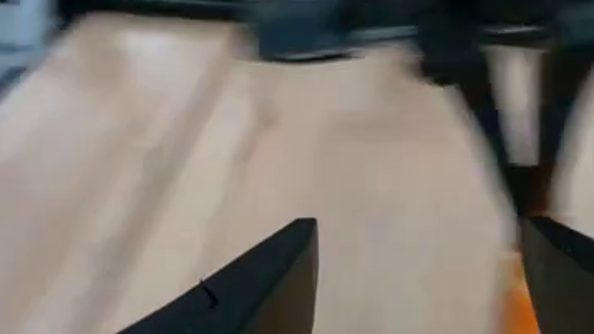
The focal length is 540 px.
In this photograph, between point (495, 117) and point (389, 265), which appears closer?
point (495, 117)

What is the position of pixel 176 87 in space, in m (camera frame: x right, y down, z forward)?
(-0.106, -0.072, 0.497)

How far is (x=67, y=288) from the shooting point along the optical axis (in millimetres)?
352

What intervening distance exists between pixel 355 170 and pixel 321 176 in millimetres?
28

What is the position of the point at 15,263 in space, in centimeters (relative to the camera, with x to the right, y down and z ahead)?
(-17.7, 6.1, 36.8)

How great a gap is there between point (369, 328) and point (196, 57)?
326 mm

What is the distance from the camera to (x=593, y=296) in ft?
0.243

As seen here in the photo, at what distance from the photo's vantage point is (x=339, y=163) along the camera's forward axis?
0.415 m

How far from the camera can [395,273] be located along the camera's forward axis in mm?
342

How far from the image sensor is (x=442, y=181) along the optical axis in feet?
1.297

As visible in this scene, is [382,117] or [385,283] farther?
[382,117]

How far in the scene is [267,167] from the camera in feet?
1.368

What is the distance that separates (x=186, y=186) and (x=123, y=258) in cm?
6.9

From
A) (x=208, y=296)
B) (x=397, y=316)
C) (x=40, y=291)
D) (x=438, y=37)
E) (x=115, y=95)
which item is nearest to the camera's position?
(x=208, y=296)

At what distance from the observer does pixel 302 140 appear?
0.437 m

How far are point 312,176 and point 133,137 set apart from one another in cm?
15.3

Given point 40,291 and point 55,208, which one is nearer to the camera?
point 40,291

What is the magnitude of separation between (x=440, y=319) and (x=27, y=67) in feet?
1.444

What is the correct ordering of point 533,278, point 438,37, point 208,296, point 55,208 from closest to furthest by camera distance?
1. point 208,296
2. point 533,278
3. point 438,37
4. point 55,208

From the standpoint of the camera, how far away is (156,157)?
0.433 metres

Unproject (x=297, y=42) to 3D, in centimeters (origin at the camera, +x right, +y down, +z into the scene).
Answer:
(0.1, -4.1, 17.4)

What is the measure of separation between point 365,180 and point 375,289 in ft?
0.313

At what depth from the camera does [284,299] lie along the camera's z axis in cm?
8.0
